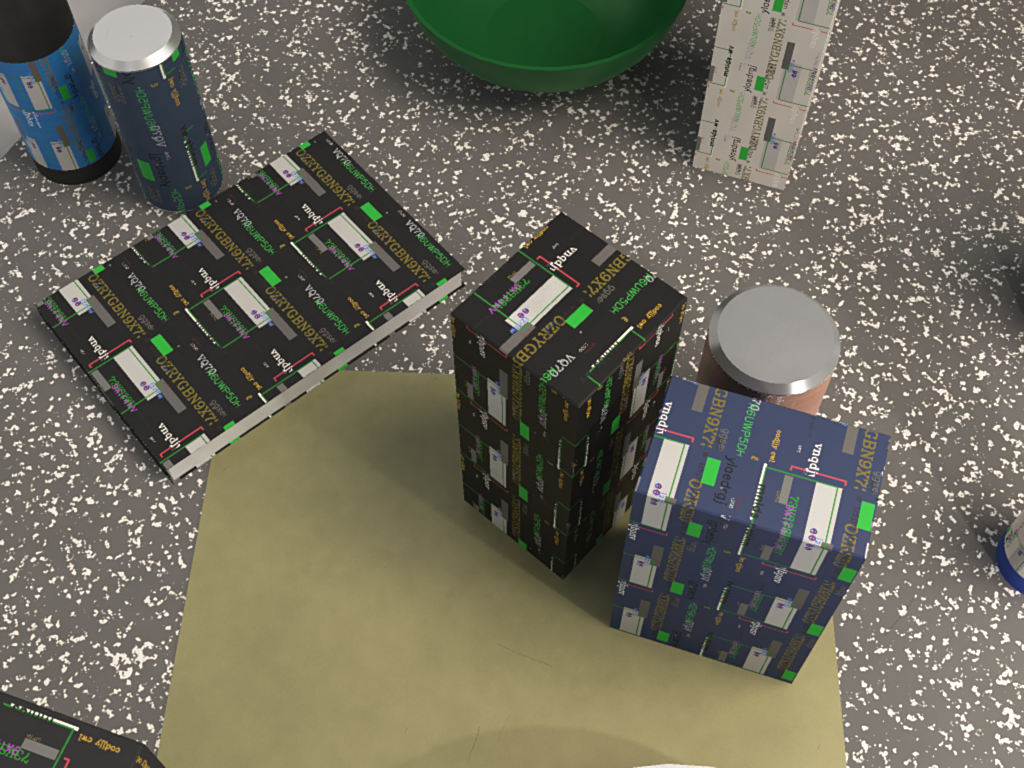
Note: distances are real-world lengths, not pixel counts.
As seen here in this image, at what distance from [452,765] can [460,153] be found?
406 millimetres

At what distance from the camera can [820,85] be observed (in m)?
0.892

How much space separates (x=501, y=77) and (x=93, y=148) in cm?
26.7

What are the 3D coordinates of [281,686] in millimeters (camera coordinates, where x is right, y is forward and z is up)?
(-121, 671, -158)

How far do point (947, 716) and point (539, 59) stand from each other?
0.508 metres

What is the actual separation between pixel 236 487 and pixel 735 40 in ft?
1.276

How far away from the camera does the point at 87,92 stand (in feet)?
2.617

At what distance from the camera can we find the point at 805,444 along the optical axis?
1.828ft

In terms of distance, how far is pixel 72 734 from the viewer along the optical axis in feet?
1.532

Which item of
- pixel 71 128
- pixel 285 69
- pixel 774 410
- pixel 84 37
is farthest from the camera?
pixel 84 37

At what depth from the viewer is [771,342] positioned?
636 mm

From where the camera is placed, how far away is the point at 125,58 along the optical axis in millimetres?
720

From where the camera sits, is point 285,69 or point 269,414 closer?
point 269,414

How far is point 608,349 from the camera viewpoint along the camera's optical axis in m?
0.554

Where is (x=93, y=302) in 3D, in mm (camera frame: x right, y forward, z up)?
(-253, 775, 49)

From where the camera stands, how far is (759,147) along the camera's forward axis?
817mm

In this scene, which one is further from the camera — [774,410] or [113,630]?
[113,630]
